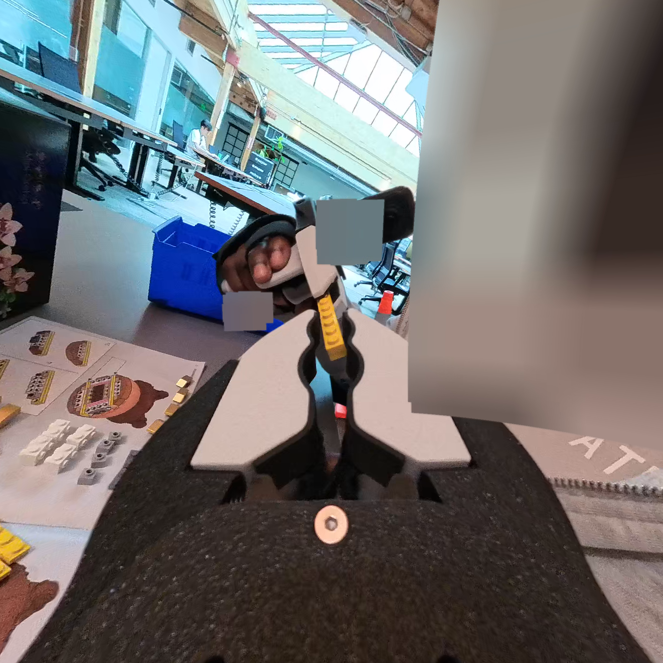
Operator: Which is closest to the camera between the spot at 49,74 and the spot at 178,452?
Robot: The spot at 178,452
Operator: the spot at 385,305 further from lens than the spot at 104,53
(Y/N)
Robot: N
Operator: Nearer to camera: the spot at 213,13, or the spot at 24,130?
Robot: The spot at 24,130
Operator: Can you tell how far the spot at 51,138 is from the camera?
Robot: About 0.8 ft
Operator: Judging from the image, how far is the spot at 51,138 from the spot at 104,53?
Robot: About 20.8 ft
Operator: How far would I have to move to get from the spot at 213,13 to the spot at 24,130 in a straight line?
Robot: About 24.4 ft
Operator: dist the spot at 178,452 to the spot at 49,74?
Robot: About 13.6 ft
